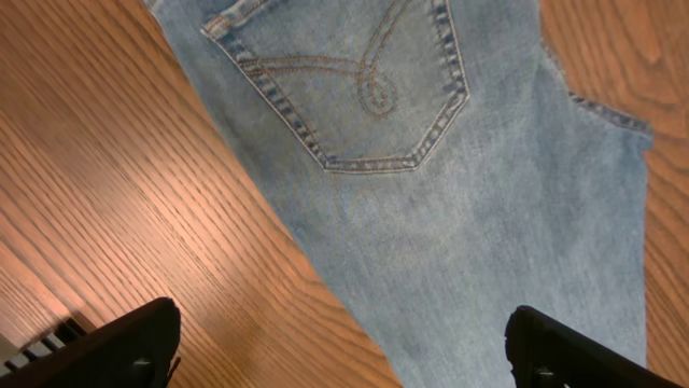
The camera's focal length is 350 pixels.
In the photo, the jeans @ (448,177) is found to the right of the gripper.
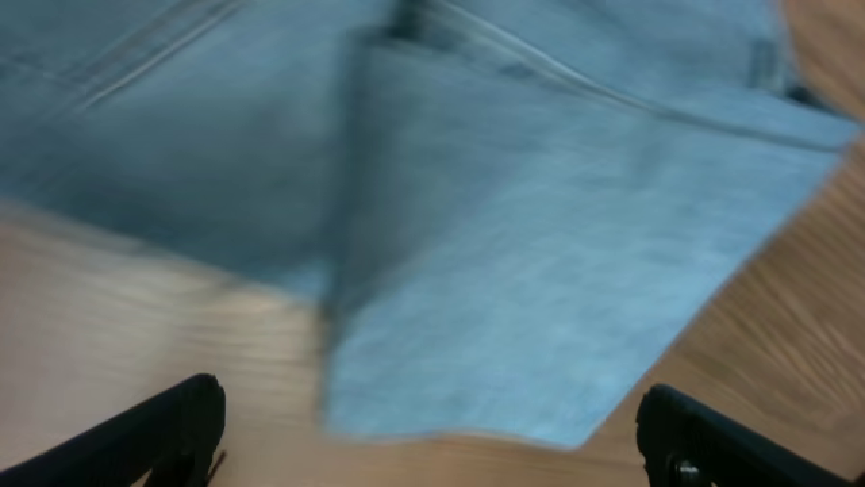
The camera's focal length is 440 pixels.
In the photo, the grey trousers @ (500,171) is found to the right of the gripper.
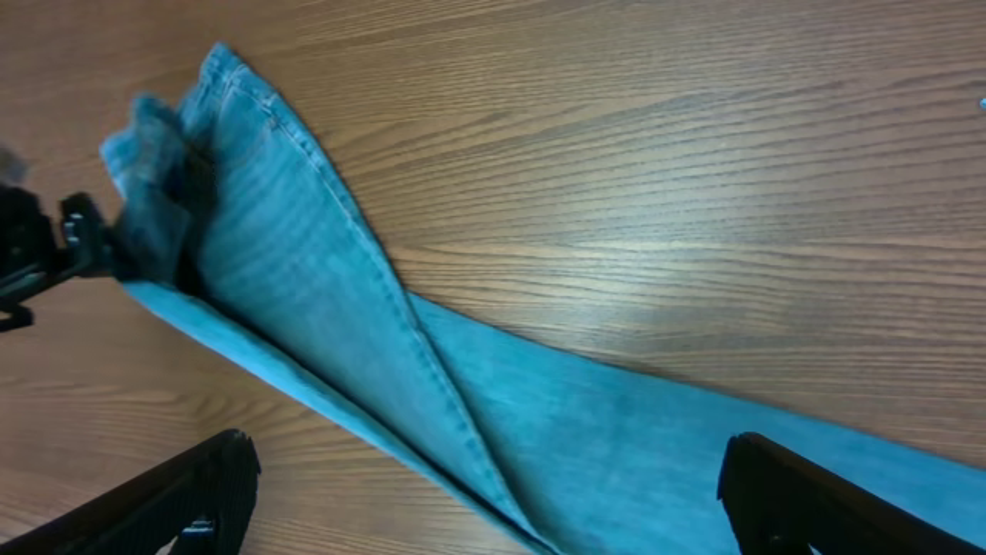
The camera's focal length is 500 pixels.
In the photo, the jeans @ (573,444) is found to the right of the gripper.
